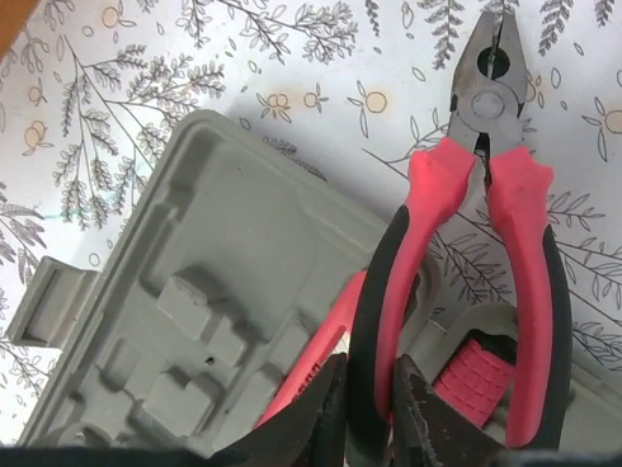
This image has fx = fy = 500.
L/R offset to the pliers at 488,97 (mm; count left as positive) = -38
the pliers at 488,97 distance from lens (mm) = 162
